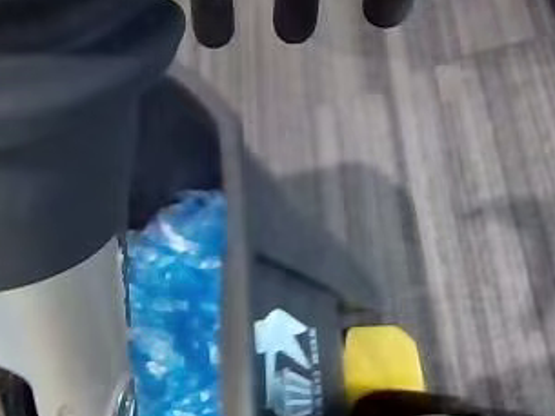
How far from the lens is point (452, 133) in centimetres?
66.7

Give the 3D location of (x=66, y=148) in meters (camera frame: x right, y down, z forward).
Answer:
(-0.020, -0.006, 0.050)

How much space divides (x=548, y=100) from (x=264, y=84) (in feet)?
1.188

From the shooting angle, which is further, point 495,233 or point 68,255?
point 495,233

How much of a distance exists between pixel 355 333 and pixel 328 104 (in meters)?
0.304

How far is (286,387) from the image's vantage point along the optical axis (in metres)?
0.338

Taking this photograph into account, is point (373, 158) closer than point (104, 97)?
No

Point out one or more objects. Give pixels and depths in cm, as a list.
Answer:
- small white emblem [282, 346]: 34.7 cm

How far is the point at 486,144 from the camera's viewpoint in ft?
2.127

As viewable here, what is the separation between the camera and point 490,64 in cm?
67.8

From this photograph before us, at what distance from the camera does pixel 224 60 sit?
33.53 inches

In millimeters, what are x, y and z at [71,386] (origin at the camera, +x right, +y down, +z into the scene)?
(-24, 21, 65)

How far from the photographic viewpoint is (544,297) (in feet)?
1.903

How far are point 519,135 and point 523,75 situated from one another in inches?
3.03

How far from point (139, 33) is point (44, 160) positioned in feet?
0.052

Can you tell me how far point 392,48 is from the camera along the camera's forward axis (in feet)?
2.413

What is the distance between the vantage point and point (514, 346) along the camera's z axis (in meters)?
0.575
